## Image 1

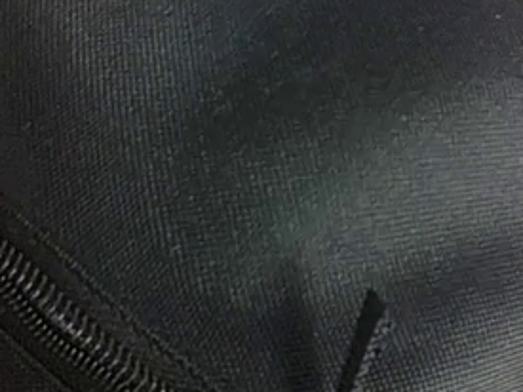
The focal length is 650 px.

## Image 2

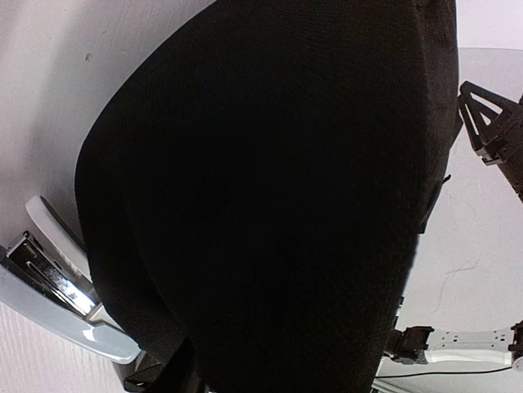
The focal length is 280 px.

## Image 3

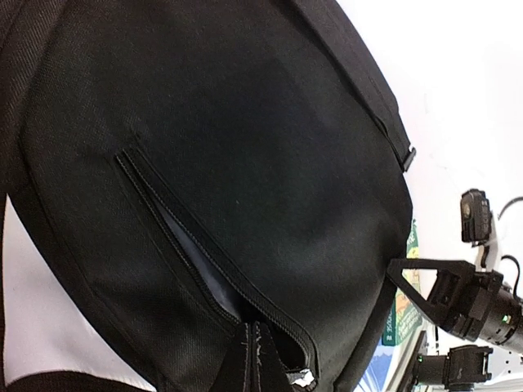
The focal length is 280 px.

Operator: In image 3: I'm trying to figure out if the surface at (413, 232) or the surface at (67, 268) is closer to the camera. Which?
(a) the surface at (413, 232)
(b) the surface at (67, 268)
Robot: b
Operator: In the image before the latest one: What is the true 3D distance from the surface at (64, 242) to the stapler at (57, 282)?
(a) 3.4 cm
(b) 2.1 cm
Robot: b
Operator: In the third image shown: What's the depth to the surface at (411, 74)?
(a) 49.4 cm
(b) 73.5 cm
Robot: a
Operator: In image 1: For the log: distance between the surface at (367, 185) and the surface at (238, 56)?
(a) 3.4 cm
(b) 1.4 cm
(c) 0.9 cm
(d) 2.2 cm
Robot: a
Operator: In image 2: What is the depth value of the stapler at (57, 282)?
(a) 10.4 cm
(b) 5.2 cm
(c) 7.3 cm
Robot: a
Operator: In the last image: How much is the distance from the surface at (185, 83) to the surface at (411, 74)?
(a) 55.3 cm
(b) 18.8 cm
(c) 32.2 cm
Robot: a
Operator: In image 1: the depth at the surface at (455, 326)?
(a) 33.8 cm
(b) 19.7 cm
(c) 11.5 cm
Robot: c
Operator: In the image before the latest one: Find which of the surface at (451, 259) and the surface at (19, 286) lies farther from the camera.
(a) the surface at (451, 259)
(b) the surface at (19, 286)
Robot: a
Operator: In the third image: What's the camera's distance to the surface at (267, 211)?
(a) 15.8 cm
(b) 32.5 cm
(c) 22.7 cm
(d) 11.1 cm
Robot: a
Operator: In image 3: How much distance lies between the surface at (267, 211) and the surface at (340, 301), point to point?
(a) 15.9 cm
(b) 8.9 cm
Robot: b
